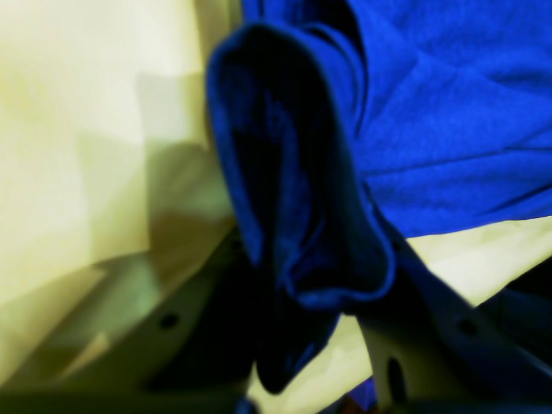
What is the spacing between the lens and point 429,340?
0.058 metres

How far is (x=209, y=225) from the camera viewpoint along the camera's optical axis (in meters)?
0.116

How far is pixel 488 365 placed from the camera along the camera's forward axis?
48mm

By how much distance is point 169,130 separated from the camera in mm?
102

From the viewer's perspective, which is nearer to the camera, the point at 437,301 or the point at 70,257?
the point at 437,301

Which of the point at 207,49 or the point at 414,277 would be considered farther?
the point at 207,49

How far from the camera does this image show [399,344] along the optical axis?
0.070m

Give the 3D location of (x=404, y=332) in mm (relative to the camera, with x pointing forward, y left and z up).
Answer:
(68, -28, -27)

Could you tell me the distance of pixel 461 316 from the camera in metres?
0.059

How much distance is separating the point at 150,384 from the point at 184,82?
0.078 m

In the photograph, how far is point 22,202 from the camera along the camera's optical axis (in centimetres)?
9.2

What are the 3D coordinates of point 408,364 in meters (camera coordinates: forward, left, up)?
(0.066, -0.028, -0.033)

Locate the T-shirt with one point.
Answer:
(477, 111)

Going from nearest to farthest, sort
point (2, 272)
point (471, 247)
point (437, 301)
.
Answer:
1. point (437, 301)
2. point (2, 272)
3. point (471, 247)

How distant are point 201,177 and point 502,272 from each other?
0.256 meters

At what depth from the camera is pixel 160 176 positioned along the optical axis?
0.345 feet

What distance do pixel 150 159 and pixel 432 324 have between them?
0.086m

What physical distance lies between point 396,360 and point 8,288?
10.0 cm
